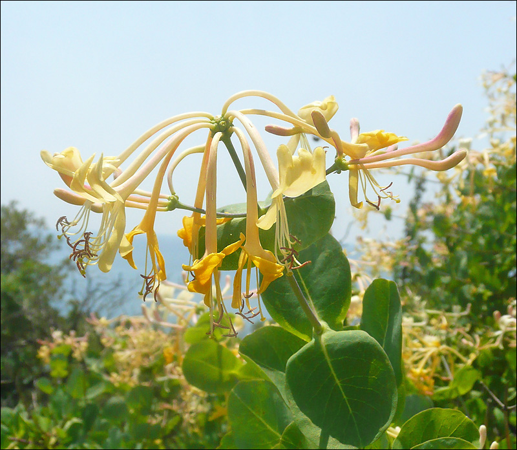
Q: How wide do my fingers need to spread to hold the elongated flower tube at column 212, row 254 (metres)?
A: ~0.016 metres
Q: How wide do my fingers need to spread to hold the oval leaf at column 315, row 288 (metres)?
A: ~0.030 metres
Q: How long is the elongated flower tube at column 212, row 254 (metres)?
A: ~0.053 metres
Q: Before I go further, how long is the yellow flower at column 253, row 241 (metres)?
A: ~0.050 metres
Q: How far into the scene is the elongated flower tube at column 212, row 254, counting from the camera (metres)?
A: ~0.178 metres
